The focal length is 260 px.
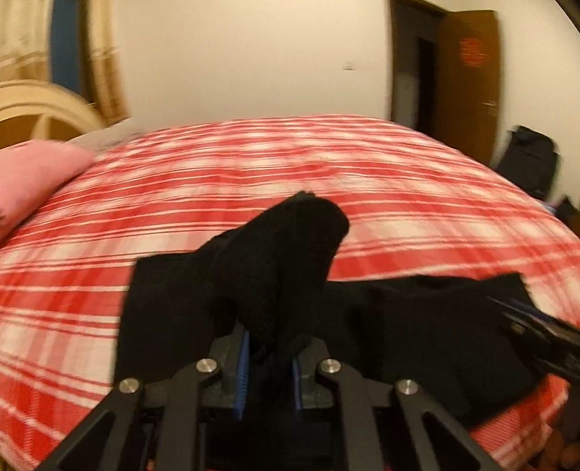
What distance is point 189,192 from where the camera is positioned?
0.405 meters

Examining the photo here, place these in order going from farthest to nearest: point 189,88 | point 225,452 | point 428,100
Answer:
point 428,100, point 189,88, point 225,452

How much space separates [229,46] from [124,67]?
2.610ft

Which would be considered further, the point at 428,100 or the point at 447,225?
the point at 428,100

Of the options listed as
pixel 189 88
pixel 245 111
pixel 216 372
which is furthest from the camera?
pixel 245 111

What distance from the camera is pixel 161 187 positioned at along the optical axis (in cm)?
43.7

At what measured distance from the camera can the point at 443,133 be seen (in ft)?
7.646

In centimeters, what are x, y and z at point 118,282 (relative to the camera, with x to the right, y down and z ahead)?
(-17.6, 4.6, 21.6)

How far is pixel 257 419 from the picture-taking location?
0.093m

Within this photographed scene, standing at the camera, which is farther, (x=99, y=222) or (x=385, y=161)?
(x=385, y=161)

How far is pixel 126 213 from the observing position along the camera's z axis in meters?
0.349

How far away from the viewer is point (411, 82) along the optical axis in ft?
10.440

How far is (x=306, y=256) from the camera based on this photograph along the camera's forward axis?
0.368 ft

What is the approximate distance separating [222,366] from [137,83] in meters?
1.991

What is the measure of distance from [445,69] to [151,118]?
301.0cm

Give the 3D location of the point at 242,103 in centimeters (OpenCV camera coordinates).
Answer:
(-33.8, -101.7, 173.3)

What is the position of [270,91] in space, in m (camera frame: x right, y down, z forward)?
(-0.130, -1.135, 1.775)

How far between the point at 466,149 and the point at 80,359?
2934 mm

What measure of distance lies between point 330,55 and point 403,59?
1993 millimetres

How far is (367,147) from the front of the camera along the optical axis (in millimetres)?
668

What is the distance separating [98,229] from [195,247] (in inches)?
7.49

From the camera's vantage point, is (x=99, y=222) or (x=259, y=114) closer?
(x=99, y=222)

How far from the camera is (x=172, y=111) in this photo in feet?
5.089
